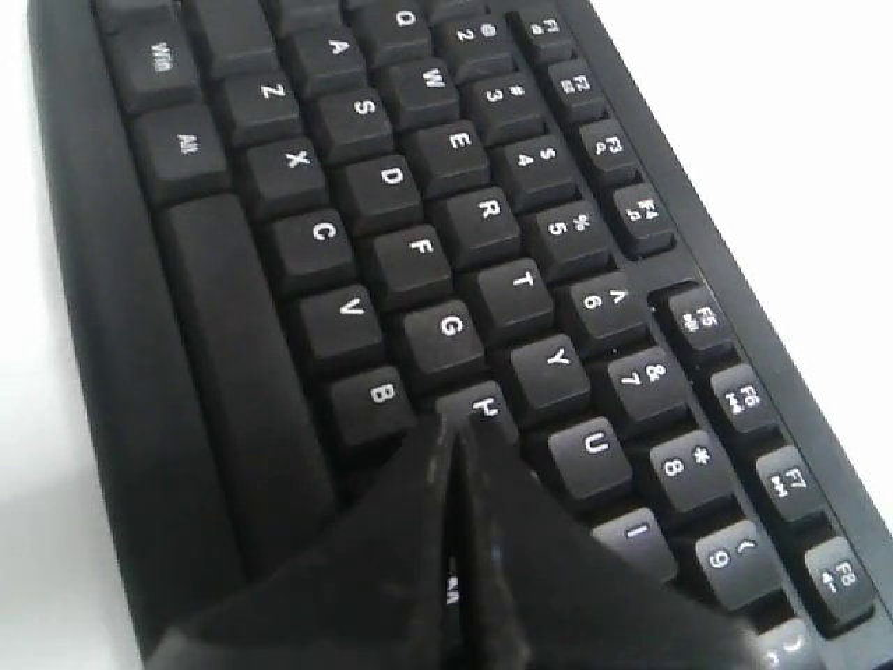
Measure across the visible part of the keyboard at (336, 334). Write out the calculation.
Actual span ≈ 15.1 cm
Edges: (74, 334), (775, 334)
Span in the image = 775 − 74 = 701 px
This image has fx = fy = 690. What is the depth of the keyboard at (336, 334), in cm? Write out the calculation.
Depth = focal length × actual span / span in the image = 690 × 15.1 / 701 = 14.9 cm
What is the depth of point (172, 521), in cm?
12.6
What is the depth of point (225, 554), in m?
0.124
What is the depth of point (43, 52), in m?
0.161
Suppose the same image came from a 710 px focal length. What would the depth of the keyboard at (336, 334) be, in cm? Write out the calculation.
Depth = focal length × actual span / span in the image = 710 × 15.1 / 701 = 15.3 cm
